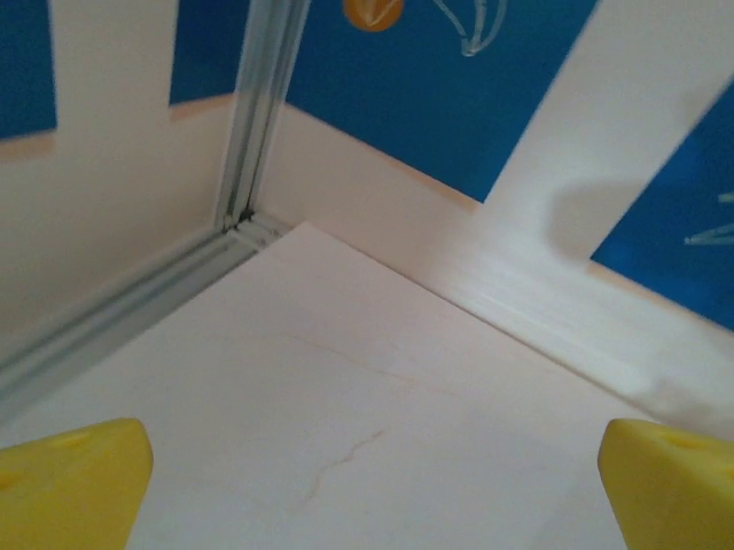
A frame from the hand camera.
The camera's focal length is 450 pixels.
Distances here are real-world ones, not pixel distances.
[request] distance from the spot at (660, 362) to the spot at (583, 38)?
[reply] Roughly 34.7 cm
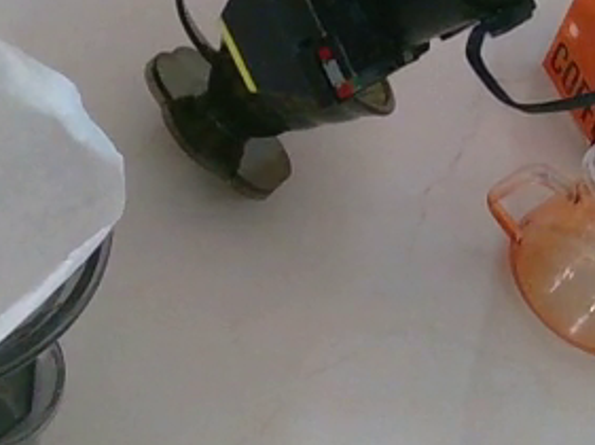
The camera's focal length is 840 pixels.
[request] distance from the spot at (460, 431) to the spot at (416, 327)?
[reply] Roughly 5.9 cm
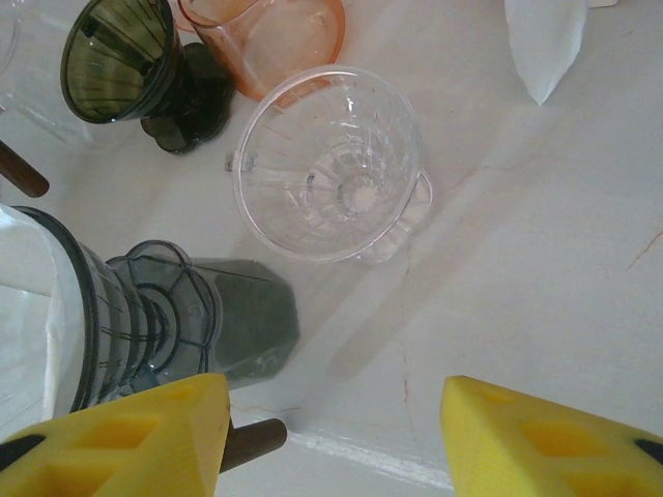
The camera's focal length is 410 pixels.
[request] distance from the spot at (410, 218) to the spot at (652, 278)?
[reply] Roughly 13.6 cm
